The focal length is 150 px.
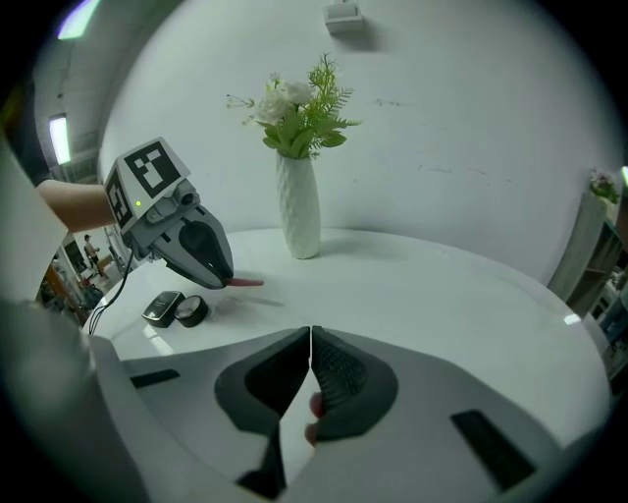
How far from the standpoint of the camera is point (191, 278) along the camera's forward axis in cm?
14.8

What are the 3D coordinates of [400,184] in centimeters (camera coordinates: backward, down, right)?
(-30.7, -16.6, 20.7)

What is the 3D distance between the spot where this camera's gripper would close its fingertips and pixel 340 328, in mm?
64

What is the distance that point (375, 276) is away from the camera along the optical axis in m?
0.220

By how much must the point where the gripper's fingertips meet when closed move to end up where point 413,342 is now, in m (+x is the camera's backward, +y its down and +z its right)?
(-0.015, 0.038, 0.109)

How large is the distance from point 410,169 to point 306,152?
256 mm

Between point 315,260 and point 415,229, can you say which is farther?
point 415,229

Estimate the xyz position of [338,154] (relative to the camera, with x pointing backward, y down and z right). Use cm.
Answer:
(-31.7, -23.8, 5.8)

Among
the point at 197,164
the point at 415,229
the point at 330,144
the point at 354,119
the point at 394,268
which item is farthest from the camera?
the point at 197,164

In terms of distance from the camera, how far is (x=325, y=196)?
378 mm

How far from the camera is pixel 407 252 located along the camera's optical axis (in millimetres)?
266

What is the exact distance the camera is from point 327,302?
0.187 metres

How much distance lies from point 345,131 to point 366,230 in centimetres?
25.3

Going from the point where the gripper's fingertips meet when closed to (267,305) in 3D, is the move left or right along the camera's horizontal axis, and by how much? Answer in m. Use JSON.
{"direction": "left", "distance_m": 0.056}

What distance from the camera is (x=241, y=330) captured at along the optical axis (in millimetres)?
156

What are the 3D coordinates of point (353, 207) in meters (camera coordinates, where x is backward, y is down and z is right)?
(-0.369, -0.119, 0.103)

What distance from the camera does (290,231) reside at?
0.826 feet

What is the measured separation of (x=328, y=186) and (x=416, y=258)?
267 millimetres

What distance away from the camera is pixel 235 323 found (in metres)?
0.164

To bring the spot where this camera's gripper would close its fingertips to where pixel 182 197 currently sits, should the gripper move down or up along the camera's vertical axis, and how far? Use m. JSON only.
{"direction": "up", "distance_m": 0.119}

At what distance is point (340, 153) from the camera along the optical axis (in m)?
0.314

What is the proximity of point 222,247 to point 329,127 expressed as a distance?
0.723 feet

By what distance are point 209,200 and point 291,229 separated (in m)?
0.476

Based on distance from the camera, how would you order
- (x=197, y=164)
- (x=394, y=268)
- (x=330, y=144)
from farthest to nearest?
(x=197, y=164) > (x=394, y=268) > (x=330, y=144)

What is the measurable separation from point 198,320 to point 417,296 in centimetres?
29.9

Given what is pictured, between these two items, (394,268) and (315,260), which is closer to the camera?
(394,268)

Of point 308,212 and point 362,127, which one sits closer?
point 308,212
